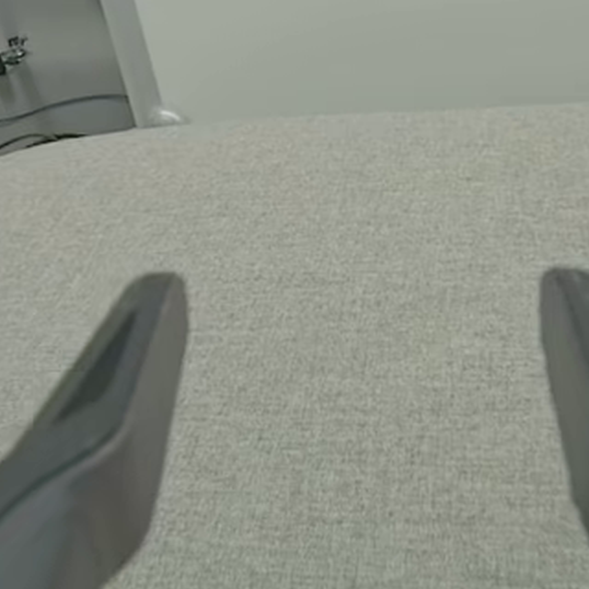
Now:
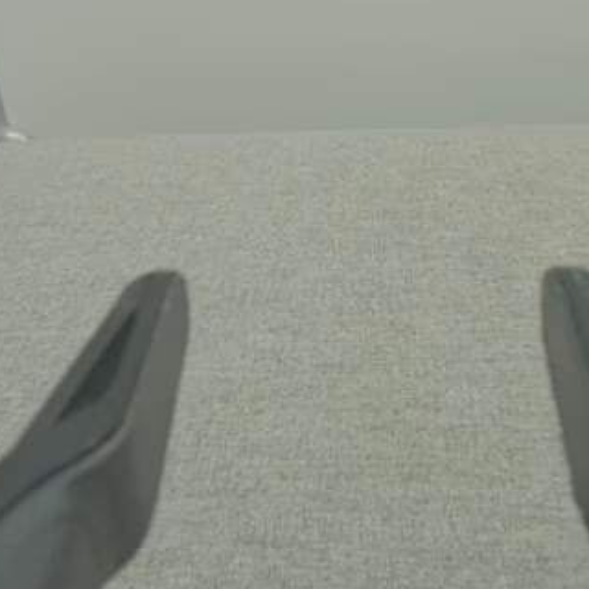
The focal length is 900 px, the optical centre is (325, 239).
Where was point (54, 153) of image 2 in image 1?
[223, 137]
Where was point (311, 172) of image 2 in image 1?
[501, 154]
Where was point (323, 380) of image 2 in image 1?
[544, 392]
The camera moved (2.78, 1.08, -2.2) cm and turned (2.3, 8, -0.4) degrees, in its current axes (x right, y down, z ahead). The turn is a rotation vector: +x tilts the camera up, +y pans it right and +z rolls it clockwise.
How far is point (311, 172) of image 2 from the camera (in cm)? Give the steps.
Match in image 1: (501, 154)
Lens distortion: small
Corrected for the turn = (501, 154) rotated by (-2.3, -8, 0.4) degrees = (373, 192)
Shift in x = 373 - 311 = 62 px
Pixels from centre = 373 - 325 = 48 px
Depth = (focal length × move right - pixels from centre × move ahead) / shift = (900 × 2.78 - 48 × (-2.2)) / 62 = (2502 - (-105.6)) / 62 = 2607.6 / 62 = 42.1 cm
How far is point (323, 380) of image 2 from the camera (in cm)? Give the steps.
Match in image 1: (544, 392)
Lens distortion: small
Corrected for the turn = (544, 392) rotated by (-2.3, -8, 0.4) degrees = (414, 426)
Shift in x = 414 - 323 = 91 px
Pixels from centre = 414 - 325 = 89 px
Depth = (focal length × move right - pixels from centre × move ahead) / shift = (900 × 2.78 - 89 × (-2.2)) / 91 = (2502 - (-195.8)) / 91 = 2697.8 / 91 = 29.6 cm
